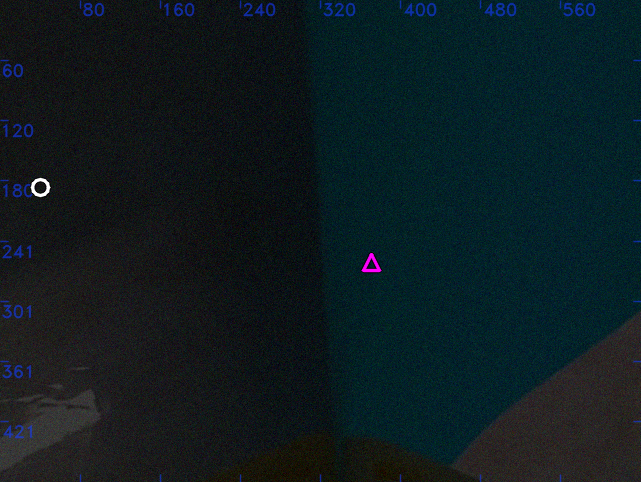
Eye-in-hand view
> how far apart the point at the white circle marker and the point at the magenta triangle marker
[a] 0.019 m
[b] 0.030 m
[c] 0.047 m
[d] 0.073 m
[d] 0.073 m
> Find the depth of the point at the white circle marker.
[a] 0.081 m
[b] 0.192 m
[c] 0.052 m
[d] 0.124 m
[d] 0.124 m
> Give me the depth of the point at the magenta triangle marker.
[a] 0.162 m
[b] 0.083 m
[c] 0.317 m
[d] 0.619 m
[a] 0.162 m
